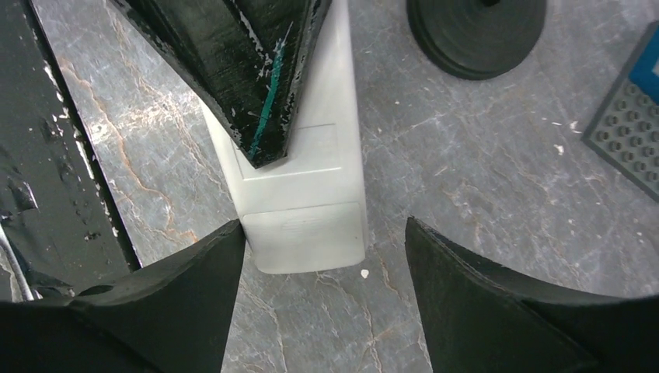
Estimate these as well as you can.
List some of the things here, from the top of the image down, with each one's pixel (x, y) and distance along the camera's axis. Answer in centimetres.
- black round base: [469, 40]; 25.2 cm
- gray studded block: [624, 130]; 29.2 cm
- white plastic box: [305, 210]; 13.5 cm

